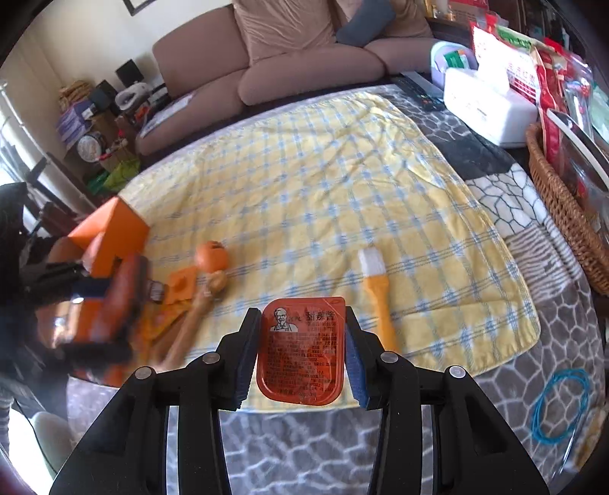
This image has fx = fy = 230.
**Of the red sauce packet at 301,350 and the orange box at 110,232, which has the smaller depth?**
Should be the red sauce packet.

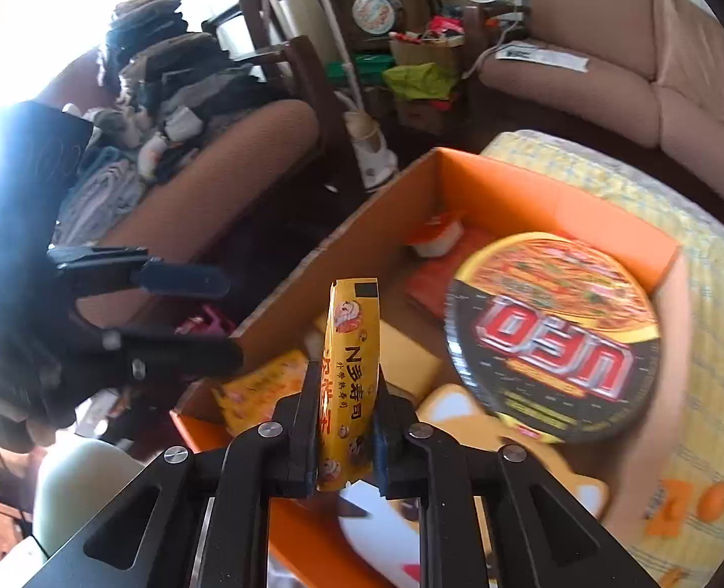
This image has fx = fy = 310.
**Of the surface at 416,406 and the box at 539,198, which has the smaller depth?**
Should be the surface at 416,406.

